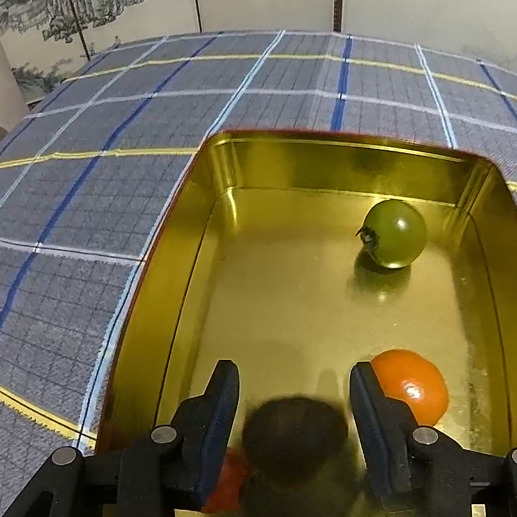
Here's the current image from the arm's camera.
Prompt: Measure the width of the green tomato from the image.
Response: I'd estimate 0.036 metres.

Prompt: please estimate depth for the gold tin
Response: Its depth is about 0.199 metres.

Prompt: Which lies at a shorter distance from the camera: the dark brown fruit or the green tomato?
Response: The dark brown fruit is closer to the camera.

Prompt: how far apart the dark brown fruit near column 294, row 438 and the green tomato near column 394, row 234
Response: ~0.110 metres

